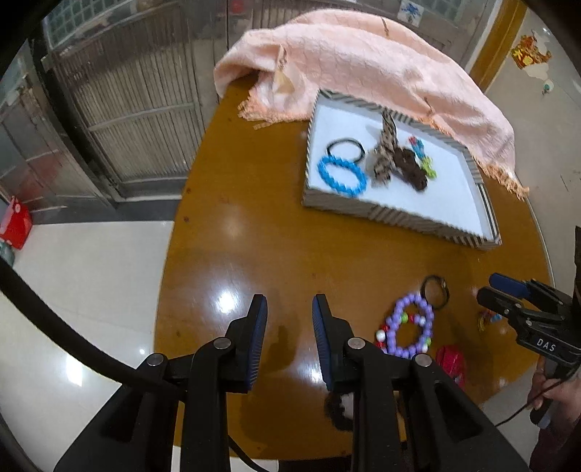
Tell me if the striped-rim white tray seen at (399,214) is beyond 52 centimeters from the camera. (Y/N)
N
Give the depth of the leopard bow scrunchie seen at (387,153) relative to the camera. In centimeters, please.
25.2 centimeters
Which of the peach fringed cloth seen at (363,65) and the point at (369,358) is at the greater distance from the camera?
The peach fringed cloth seen at (363,65)
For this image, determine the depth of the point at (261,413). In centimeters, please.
16.5 centimeters
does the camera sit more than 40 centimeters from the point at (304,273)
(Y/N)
N
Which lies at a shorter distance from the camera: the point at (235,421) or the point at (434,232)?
The point at (235,421)
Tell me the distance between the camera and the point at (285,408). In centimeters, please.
17.0 centimeters
